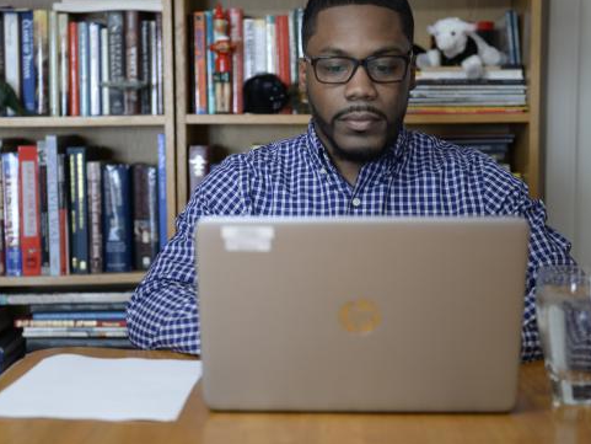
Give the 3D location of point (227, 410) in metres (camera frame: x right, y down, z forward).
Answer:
(-0.07, 0.20, 0.89)

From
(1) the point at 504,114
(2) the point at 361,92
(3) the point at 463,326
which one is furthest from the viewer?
(1) the point at 504,114

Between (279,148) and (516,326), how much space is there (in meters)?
1.00

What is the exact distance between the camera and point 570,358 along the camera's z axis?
92 centimetres

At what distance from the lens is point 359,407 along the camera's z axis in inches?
34.6

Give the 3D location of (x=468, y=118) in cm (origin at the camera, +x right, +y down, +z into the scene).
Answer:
(44, -26, 215)

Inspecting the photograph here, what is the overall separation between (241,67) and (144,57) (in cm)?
26

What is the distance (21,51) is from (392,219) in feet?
5.43

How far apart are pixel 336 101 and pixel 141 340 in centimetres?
60

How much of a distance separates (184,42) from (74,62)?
312 mm

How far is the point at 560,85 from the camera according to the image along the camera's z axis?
96.5 inches

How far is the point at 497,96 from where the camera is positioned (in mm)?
2151

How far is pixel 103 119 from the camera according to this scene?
2117 millimetres

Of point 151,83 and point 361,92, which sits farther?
point 151,83

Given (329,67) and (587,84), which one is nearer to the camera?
(329,67)

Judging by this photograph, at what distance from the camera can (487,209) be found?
5.53ft

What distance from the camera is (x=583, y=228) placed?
2.48m

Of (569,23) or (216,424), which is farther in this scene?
(569,23)

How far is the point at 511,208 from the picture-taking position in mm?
1658

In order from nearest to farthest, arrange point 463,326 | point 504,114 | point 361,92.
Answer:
point 463,326 < point 361,92 < point 504,114

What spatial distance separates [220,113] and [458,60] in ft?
2.10

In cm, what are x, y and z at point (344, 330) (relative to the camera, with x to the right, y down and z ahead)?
(5, 11, 85)

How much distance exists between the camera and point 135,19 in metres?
2.18
